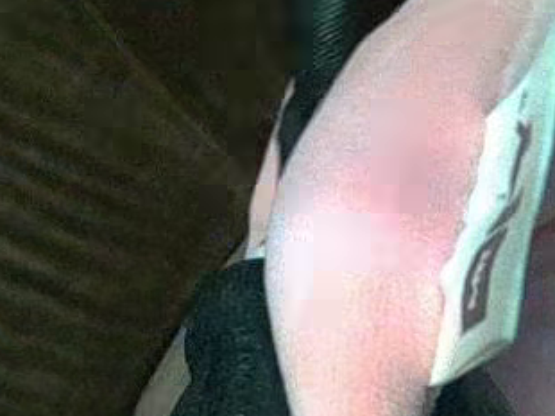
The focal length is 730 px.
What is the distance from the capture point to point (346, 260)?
6.8 centimetres

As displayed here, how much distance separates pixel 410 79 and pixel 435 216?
18 millimetres

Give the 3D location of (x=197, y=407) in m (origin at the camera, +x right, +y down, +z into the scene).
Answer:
(-0.007, 0.018, 0.066)

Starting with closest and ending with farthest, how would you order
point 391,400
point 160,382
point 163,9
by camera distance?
point 391,400, point 163,9, point 160,382

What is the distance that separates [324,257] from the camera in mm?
69

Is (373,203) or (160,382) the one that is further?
(160,382)

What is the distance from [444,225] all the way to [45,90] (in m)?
0.54

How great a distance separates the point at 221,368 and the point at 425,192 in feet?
0.09

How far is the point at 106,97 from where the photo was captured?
56.9cm

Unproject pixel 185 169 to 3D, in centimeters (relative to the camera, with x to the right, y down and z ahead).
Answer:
(-7.7, -3.2, 61.4)

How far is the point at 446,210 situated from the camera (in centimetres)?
7.1

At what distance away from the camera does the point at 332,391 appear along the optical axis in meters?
0.06

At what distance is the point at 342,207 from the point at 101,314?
1.900 feet

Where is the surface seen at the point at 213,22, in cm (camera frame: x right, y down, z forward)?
(-4.6, -13.3, 53.2)

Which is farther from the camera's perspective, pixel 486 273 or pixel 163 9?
pixel 163 9

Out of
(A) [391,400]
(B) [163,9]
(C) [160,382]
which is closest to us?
(A) [391,400]

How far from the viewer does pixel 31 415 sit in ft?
1.99

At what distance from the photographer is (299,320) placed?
6.7 centimetres

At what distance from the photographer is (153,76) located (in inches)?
22.34

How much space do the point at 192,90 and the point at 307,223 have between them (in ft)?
1.69

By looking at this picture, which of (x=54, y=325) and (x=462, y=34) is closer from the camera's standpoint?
(x=462, y=34)

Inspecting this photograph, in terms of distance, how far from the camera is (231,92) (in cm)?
57.4
